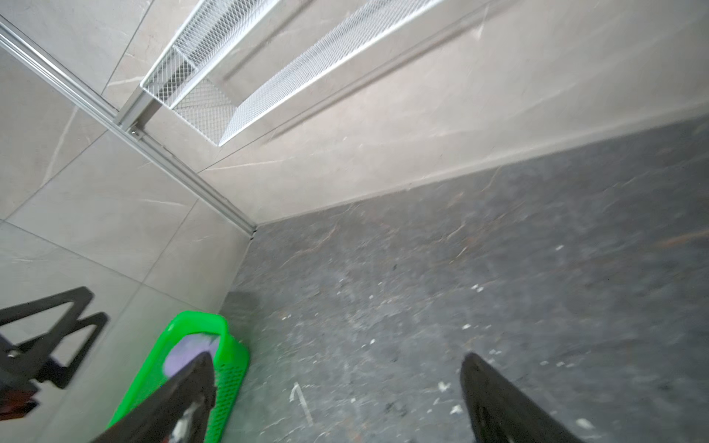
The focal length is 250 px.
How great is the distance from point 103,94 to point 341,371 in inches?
29.85

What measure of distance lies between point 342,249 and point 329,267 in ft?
0.15

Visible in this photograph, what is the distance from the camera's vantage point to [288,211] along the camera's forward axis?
0.75 m

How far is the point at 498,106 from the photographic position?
392mm

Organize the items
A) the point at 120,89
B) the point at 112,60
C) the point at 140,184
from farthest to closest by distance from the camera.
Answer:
the point at 140,184 → the point at 120,89 → the point at 112,60

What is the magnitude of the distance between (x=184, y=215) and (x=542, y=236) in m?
0.81

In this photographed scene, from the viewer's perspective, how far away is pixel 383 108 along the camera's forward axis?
43.9 centimetres

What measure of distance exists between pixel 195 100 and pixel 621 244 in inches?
24.55

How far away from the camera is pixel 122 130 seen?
607mm

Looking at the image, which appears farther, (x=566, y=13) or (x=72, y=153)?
(x=72, y=153)

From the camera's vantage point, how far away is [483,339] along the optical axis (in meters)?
0.31

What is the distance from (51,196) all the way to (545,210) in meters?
0.91

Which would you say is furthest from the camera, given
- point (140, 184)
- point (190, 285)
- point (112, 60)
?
point (190, 285)

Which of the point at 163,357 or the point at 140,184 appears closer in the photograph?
the point at 163,357

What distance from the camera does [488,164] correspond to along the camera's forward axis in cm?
44.4

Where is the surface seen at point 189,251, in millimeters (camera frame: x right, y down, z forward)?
(-427, 78, 712)

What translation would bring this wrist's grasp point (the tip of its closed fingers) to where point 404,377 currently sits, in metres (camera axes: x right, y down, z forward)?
(0.089, 0.145, 0.237)

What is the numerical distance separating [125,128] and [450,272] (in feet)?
2.53

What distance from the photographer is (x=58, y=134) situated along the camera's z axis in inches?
21.21

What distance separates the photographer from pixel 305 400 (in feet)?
1.28

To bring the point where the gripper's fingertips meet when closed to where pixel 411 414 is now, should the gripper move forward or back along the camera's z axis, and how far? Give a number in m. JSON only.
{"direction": "forward", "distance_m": 0.210}

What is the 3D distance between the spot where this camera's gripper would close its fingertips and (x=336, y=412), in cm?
33.3

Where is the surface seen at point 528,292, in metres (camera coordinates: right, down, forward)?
(0.237, 0.082, 0.308)

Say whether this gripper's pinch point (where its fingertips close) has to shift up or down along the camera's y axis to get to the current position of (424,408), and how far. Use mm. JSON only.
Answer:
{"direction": "down", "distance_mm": 161}

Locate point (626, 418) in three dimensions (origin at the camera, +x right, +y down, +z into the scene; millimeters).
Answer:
(254, 161, 218)

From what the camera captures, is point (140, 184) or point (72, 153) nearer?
point (72, 153)

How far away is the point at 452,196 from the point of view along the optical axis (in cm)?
45.1
